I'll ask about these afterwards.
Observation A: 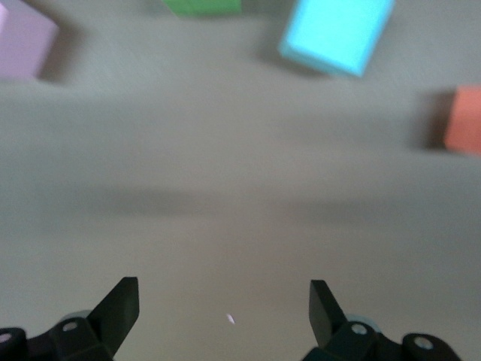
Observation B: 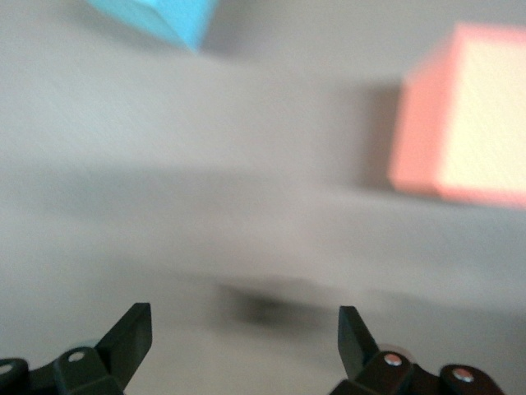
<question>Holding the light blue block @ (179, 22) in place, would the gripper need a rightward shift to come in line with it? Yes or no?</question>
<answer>no</answer>
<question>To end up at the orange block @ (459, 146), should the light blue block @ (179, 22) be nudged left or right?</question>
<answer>right</answer>
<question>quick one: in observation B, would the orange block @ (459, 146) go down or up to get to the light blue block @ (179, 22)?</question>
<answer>up</answer>
